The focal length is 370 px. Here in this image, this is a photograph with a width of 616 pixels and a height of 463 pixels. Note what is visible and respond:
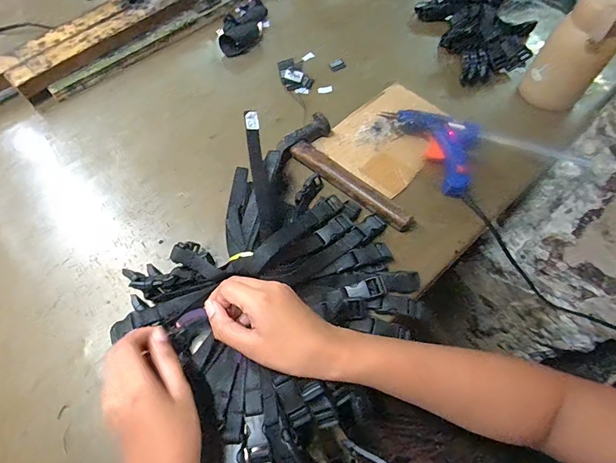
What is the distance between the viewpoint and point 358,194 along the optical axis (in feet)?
1.47

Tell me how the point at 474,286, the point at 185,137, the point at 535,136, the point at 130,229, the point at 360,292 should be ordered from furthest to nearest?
the point at 474,286 → the point at 535,136 → the point at 185,137 → the point at 130,229 → the point at 360,292

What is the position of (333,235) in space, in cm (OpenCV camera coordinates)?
(2.6, 0.4, 41.7)

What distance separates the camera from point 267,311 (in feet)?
1.02

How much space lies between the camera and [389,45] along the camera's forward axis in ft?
1.97

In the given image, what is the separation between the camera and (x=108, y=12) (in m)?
0.56

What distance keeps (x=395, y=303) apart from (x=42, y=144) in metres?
0.51

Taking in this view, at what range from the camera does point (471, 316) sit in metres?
0.73

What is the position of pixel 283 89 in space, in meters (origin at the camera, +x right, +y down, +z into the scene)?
(-0.039, -0.210, 0.548)

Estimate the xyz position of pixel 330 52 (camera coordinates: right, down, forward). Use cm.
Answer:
(3.4, -28.6, 59.5)

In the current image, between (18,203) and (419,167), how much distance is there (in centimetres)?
51.5

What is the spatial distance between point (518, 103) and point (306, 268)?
0.41 meters

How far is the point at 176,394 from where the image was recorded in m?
0.29

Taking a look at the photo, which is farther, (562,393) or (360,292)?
(360,292)

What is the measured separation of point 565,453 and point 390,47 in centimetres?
55.2

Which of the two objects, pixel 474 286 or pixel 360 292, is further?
pixel 474 286

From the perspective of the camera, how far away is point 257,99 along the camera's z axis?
1.772ft

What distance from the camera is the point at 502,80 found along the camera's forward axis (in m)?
0.57

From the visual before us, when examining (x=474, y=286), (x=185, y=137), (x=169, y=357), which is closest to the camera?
(x=169, y=357)

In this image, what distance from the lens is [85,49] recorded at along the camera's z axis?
1.722 ft

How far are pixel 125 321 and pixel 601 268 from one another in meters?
0.52

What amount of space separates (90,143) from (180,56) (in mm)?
202

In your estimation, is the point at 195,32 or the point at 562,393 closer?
the point at 562,393
